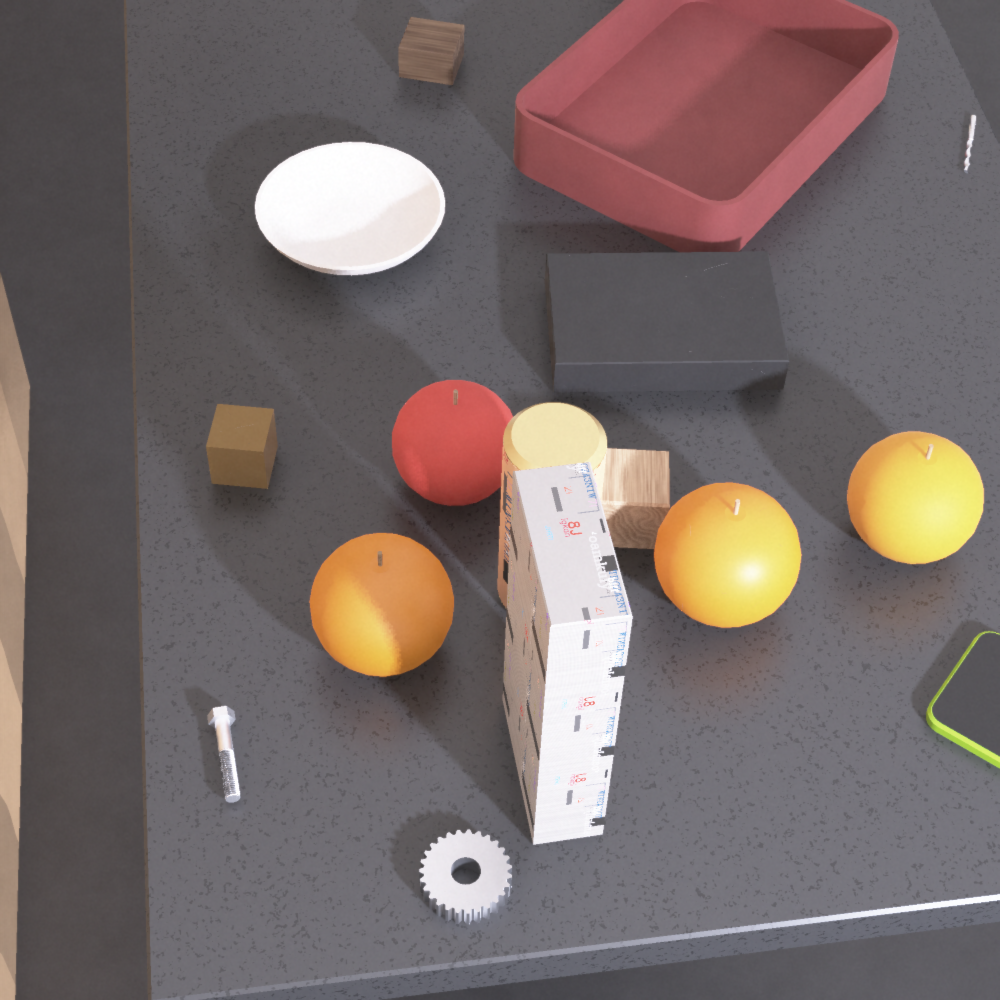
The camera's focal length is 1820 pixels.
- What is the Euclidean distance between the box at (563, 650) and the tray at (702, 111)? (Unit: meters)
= 0.618
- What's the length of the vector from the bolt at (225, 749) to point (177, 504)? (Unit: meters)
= 0.177
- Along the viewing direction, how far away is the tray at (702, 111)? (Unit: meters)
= 1.297
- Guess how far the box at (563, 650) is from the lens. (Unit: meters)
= 0.796
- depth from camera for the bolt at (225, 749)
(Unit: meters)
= 0.950
